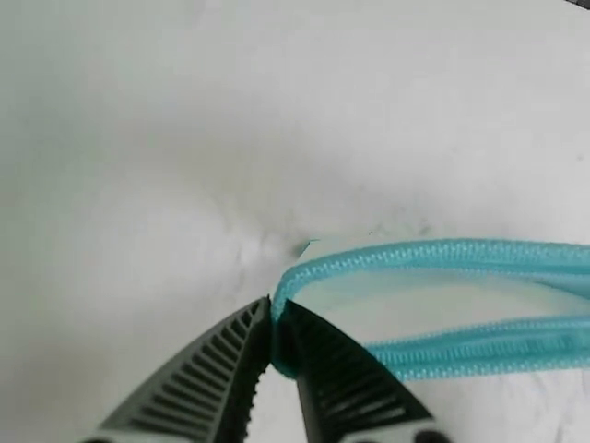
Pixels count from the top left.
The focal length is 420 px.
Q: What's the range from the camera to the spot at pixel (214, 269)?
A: About 0.286m.
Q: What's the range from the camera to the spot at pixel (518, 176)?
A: About 0.311m.
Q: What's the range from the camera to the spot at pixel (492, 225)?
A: About 0.303m.
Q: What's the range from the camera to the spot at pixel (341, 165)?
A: About 0.309m.
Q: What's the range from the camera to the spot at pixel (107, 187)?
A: About 0.294m.
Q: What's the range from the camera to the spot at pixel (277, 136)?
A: About 0.310m.
